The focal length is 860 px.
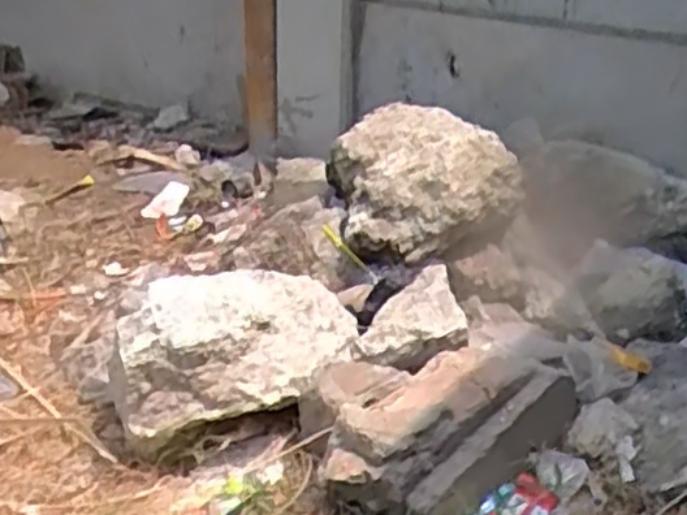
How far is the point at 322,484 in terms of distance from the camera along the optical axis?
1.106 meters

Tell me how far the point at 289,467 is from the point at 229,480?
0.284ft

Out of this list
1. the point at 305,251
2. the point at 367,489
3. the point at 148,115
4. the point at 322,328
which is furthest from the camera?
the point at 148,115

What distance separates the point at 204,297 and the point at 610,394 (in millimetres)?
596

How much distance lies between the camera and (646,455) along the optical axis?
1139mm

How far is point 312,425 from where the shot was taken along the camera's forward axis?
1.168 metres

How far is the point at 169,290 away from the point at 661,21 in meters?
1.012

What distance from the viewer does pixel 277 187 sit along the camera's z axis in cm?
182.2

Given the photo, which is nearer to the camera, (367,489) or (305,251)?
(367,489)

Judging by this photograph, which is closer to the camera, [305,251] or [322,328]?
[322,328]

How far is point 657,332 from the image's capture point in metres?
1.368

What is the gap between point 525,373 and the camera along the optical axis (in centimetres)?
112.4

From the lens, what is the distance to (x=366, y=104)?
1.981m

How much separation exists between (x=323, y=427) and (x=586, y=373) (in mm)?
389

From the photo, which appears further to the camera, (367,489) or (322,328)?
(322,328)

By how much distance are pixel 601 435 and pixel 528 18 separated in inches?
34.79

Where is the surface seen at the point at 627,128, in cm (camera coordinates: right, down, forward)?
(55.6, -25.3, 166.2)

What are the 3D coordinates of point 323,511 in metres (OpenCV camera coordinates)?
(-0.026, 0.325, 1.098)

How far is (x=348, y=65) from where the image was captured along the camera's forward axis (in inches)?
79.47

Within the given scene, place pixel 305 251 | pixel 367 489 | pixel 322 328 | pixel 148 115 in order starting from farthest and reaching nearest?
1. pixel 148 115
2. pixel 305 251
3. pixel 322 328
4. pixel 367 489

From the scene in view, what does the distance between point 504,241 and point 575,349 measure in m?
0.454

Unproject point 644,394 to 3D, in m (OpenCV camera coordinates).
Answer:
(0.440, 0.201, 1.240)

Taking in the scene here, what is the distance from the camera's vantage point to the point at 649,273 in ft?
4.648
